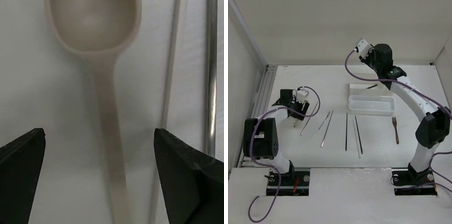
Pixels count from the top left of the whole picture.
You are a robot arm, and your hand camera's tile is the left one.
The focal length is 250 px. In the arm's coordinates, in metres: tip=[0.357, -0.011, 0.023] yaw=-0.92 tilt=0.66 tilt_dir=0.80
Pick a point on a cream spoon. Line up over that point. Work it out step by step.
Cream spoon: at (96, 14)
Spot straight below the gripper: (99, 129)
Gap right in the image ~ -0.001 m
Gap up in the image ~ 0.068 m
Image right, in the arm's axes = (cos(yaw), sin(yaw)) = (cos(-0.92), sin(-0.92)) = (0.606, -0.796)
Image up, in the arm's axes = (-sin(yaw), cos(yaw)) = (0.796, 0.606)
Move = gap right * image right + gap up * image up = -0.001 * (0.606, -0.796) + 0.068 * (0.796, 0.606) = (0.054, 0.042) m
New position = tip + move = (0.357, -0.011) + (0.054, 0.042) = (0.411, 0.031) m
Distance to move = sqrt(0.054**2 + 0.042**2) = 0.068 m
Lined up before the move (within 0.02 m)? 0.068 >= 0.02, so no
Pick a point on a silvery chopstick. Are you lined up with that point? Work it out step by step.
Silvery chopstick: at (211, 46)
Spot straight below the gripper: (99, 129)
Gap right in the image ~ 0.064 m
Gap up in the image ~ 0.052 m
Image right, in the arm's axes = (cos(yaw), sin(yaw)) = (cos(-0.92), sin(-0.92)) = (0.606, -0.796)
Image up, in the arm's axes = (-sin(yaw), cos(yaw)) = (0.796, 0.606)
Move = gap right * image right + gap up * image up = 0.064 * (0.606, -0.796) + 0.052 * (0.796, 0.606) = (0.080, -0.019) m
New position = tip + move = (0.357, -0.011) + (0.080, -0.019) = (0.437, -0.030) m
Distance to move = sqrt(0.080**2 + (-0.019)**2) = 0.082 m
Lined up (within 0.02 m)? 0.082 >= 0.02, so no
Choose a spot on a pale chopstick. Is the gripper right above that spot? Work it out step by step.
Pale chopstick: at (169, 78)
Spot straight below the gripper: (99, 129)
Gap right in the image ~ 0.042 m
Gap up in the image ~ 0.033 m
Image right, in the arm's axes = (cos(yaw), sin(yaw)) = (cos(-0.92), sin(-0.92)) = (0.606, -0.796)
Image up, in the arm's axes = (-sin(yaw), cos(yaw)) = (0.796, 0.606)
Move = gap right * image right + gap up * image up = 0.042 * (0.606, -0.796) + 0.033 * (0.796, 0.606) = (0.052, -0.013) m
New position = tip + move = (0.357, -0.011) + (0.052, -0.013) = (0.409, -0.024) m
Distance to move = sqrt(0.052**2 + (-0.013)**2) = 0.054 m
Lined up (within 0.02 m)? 0.054 >= 0.02, so no
